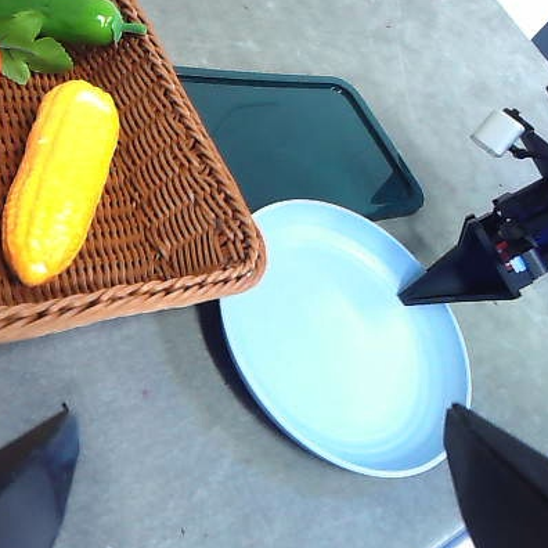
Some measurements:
### Which side of the image centre is crowded by the basket at 177,202, right or left?
left

### Which edge of the photo, right or left, is the corn farther from?
right

